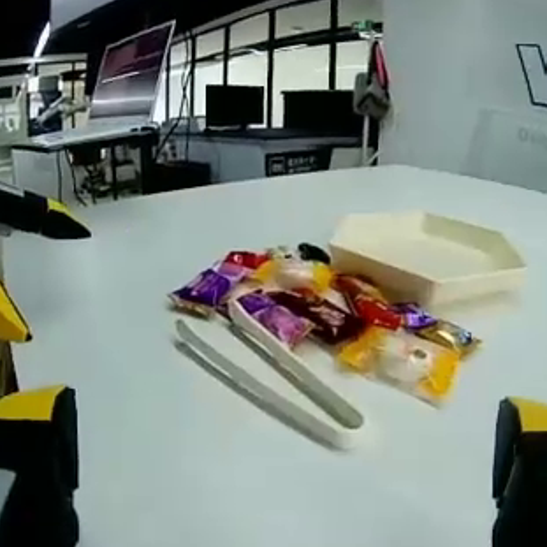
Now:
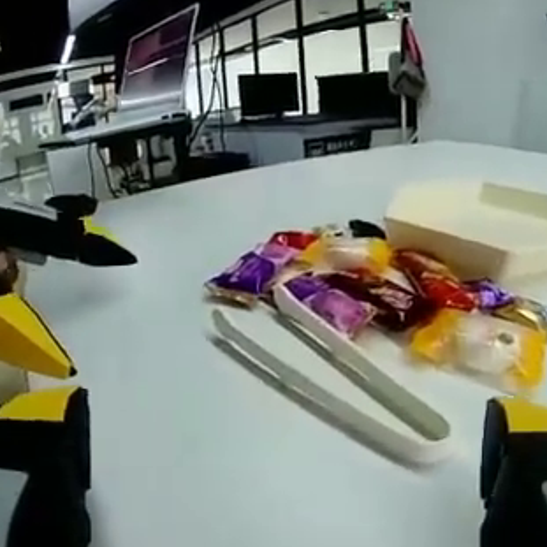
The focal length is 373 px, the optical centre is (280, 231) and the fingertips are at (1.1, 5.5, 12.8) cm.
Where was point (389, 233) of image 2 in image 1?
[333, 257]
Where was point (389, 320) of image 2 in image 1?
[324, 335]
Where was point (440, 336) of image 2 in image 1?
[365, 349]
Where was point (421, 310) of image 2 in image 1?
[352, 327]
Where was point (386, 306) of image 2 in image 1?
[322, 323]
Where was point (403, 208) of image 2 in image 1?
[346, 237]
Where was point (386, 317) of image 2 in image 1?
[321, 331]
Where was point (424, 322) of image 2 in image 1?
[354, 338]
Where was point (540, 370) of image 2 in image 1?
[449, 382]
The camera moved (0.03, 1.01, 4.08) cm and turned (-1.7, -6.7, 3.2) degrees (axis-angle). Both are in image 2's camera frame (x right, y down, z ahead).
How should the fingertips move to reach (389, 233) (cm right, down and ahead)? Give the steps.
Same point in image 1: (333, 257)
Lens distortion: too large to triangulate
Depth ≈ 30.5 cm
Right of the camera ≈ 9.2 cm
Down from the camera ≈ 0.2 cm
From the fingertips = (right, down, depth) - fingertips = (9.2, 0.2, 30.5) - (1.1, 5.5, 12.8) = (8.1, -5.3, 17.7) cm
Between the fingers? no
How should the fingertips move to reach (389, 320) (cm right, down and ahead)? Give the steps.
Same point in image 1: (324, 335)
Lens distortion: too large to triangulate
Depth ≈ 20.1 cm
Right of the camera ≈ 6.2 cm
Down from the camera ≈ 5.1 cm
From the fingertips = (right, down, depth) - fingertips = (6.2, 5.1, 20.1) - (1.1, 5.5, 12.8) = (5.1, -0.4, 7.3) cm
Between the fingers? no
